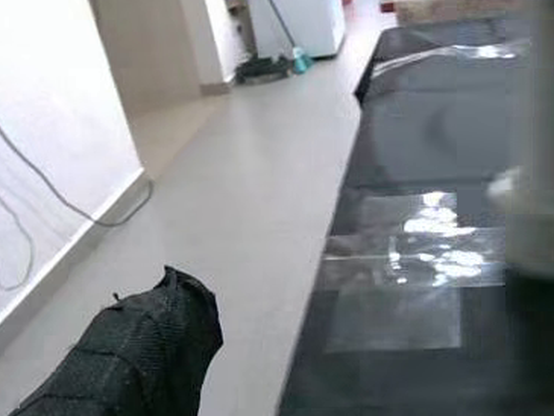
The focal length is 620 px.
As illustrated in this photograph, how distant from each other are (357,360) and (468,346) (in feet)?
0.141

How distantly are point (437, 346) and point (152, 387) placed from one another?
0.567 feet

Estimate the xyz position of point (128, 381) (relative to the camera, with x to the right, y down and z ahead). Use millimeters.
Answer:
(-17, 20, 72)

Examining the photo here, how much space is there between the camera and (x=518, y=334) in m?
0.224

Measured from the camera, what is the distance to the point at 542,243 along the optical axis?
0.816ft

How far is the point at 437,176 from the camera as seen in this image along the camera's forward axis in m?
0.369

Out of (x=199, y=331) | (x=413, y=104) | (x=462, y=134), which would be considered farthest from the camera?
(x=413, y=104)

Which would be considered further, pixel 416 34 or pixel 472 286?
pixel 416 34

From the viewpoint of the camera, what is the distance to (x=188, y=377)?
88 mm

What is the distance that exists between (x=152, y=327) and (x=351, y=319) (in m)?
0.183

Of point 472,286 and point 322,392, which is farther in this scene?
point 472,286

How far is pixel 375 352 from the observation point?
0.759 feet

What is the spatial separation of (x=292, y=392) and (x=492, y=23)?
644 millimetres

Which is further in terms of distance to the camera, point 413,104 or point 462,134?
point 413,104

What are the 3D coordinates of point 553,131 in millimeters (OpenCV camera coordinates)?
(110, -31, 234)

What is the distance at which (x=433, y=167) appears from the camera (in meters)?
0.381

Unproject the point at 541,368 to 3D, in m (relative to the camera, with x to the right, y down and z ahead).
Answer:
(0.094, 0.057, 0.204)

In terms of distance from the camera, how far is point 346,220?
1.116 ft

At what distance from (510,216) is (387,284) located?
63mm

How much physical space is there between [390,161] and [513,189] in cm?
15.1

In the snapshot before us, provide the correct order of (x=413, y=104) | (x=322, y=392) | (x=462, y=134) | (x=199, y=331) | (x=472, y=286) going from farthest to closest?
(x=413, y=104) > (x=462, y=134) > (x=472, y=286) > (x=322, y=392) > (x=199, y=331)

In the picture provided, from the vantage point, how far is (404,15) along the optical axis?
1102 millimetres

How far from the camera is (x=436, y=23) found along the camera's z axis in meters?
0.781
